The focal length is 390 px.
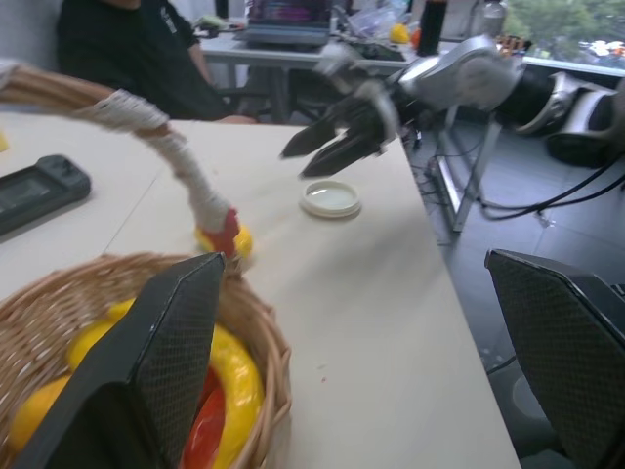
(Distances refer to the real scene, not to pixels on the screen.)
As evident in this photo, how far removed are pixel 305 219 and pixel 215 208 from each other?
27.4 cm

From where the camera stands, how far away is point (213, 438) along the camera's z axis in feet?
0.74

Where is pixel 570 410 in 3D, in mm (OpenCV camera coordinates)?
(48, 32, 70)

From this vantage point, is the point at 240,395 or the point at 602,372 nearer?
the point at 602,372

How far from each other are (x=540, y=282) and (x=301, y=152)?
0.37m

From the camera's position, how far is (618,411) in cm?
6.0

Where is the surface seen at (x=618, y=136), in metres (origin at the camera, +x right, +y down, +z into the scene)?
(0.284, -0.092, 0.352)

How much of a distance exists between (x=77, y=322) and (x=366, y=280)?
0.26 m

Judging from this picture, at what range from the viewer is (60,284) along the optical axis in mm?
269

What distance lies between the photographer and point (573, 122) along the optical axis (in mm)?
372

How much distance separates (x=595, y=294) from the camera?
69 mm

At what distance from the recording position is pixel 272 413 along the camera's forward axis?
200 millimetres

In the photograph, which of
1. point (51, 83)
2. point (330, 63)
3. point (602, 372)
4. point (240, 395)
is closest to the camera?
point (602, 372)

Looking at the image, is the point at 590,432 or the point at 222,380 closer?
the point at 590,432

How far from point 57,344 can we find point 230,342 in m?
0.13

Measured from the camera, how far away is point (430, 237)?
47.5 cm

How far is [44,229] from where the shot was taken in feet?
1.49

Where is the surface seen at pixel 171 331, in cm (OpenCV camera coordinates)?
(-2.4, 1.7, 6.7)

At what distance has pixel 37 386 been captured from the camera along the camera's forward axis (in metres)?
0.26

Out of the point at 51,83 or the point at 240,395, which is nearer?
the point at 51,83

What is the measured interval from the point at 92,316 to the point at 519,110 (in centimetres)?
43.2

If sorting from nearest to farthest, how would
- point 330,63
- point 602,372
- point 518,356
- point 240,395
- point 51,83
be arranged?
1. point 602,372
2. point 518,356
3. point 51,83
4. point 240,395
5. point 330,63

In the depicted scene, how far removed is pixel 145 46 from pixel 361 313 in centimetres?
94.0
